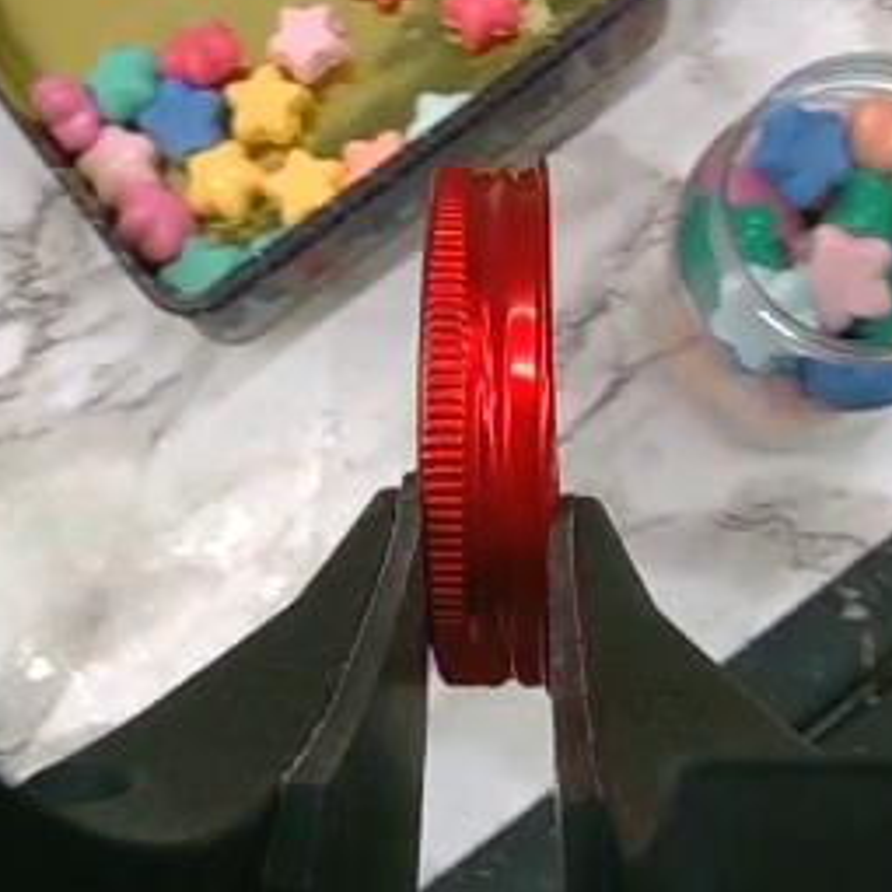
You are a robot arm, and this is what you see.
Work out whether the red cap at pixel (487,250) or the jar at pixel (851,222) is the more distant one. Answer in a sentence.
Comparing how far the red cap at pixel (487,250) and the jar at pixel (851,222) are from the camera, the farther is the jar.
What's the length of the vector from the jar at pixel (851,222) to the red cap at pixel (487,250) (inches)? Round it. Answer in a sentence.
The real-world distance between the jar at pixel (851,222) and the red cap at pixel (487,250) is approximately 7in.
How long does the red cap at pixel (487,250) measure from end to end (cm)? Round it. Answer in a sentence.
End to end, the red cap at pixel (487,250) spans about 5cm.
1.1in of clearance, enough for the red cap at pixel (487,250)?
Yes
